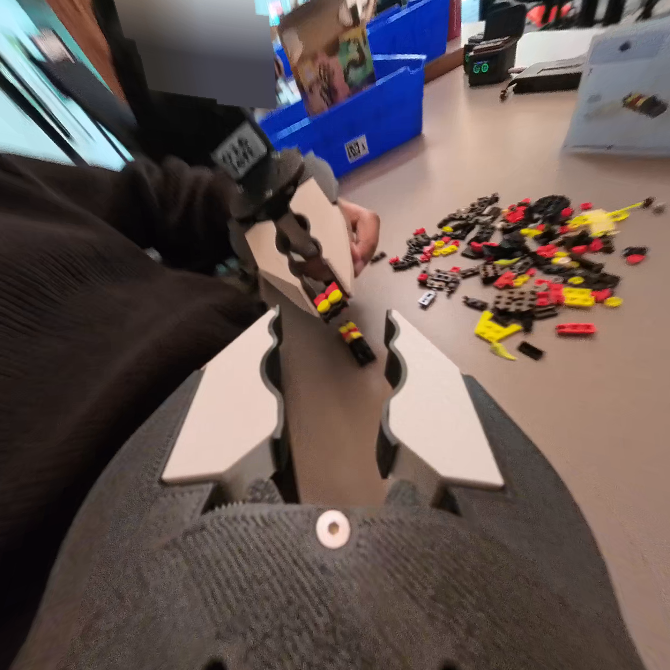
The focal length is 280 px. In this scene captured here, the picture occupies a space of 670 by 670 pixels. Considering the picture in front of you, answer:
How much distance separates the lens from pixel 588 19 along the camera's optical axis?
1.727 metres

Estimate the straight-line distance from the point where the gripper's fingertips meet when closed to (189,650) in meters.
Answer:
0.130

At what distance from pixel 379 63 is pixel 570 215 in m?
0.514

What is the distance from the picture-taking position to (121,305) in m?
0.254

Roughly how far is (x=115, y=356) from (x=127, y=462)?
18.3cm

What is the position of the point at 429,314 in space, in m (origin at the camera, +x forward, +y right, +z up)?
(0.268, 0.090, 0.019)

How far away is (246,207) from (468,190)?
0.977 ft

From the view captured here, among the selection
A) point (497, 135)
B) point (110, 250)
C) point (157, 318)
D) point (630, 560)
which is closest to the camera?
point (630, 560)

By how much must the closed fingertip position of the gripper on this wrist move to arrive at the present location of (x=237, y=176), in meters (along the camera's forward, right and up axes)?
(0.085, -0.083, 0.120)

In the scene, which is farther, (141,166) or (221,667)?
(141,166)

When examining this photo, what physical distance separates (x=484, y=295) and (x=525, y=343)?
63 mm

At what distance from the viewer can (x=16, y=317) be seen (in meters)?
0.192

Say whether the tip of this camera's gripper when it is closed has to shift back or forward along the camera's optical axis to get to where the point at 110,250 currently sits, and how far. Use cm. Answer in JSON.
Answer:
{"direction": "forward", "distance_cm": 13.2}

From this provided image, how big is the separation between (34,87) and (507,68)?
5189mm

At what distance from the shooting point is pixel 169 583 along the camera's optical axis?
0.043 m

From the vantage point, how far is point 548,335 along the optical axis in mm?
217

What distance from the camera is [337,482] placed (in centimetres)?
20.6

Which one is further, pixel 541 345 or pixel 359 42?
pixel 359 42

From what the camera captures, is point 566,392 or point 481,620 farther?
point 566,392

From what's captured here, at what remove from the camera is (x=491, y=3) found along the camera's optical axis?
7.475 ft

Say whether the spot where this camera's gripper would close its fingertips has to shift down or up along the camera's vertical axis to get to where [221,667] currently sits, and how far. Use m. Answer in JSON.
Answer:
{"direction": "down", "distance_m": 0.059}

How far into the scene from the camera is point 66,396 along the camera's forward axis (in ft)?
0.591

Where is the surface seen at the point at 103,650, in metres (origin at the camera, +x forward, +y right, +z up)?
(0.038, -0.031, -0.042)

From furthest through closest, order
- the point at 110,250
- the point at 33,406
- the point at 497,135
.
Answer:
the point at 497,135 → the point at 110,250 → the point at 33,406

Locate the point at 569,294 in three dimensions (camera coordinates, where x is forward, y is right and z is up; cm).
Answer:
(22.6, 18.9, 3.2)

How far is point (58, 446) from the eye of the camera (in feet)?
0.515

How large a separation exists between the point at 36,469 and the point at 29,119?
4.954 m
